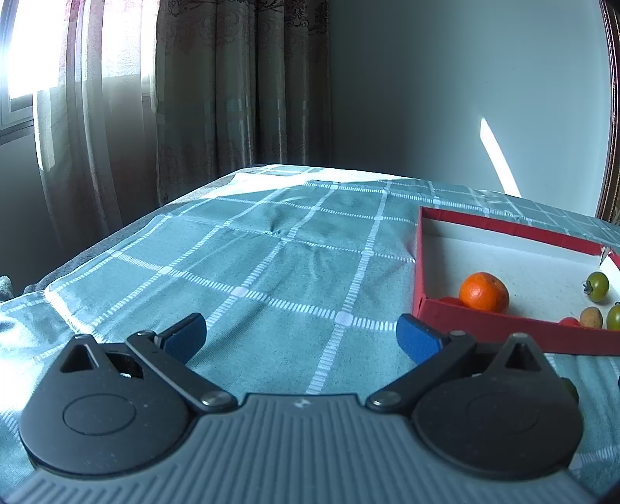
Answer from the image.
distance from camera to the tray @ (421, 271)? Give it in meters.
Roughly 0.205 m from the viewpoint.
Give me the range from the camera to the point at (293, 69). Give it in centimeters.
Close to 101.1 cm.
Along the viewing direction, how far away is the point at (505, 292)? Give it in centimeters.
Roughly 17.9 cm.
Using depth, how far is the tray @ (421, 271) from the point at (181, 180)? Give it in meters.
That's roughly 0.796 m.
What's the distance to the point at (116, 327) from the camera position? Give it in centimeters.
Maybe 18.8 cm.
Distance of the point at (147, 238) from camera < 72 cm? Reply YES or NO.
YES
